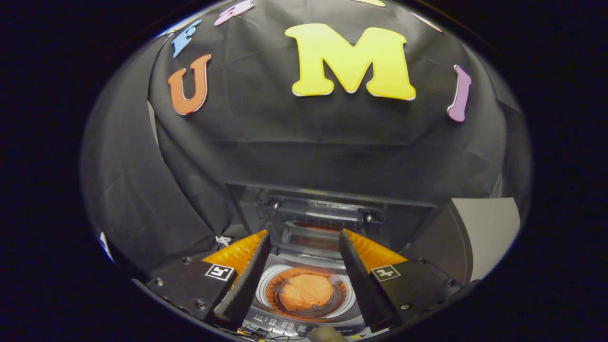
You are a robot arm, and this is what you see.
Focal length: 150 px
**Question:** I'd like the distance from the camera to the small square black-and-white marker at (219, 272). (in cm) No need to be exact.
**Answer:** Roughly 6 cm.

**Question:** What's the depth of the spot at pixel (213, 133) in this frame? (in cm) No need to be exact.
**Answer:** Roughly 52 cm.

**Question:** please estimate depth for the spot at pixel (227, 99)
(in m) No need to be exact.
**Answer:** Roughly 0.43 m.

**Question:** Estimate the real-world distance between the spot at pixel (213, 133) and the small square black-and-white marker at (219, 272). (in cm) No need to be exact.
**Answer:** Roughly 63 cm.

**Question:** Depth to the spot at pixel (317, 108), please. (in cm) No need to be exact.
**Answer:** Roughly 42 cm.

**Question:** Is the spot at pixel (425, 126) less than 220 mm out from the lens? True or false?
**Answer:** False.

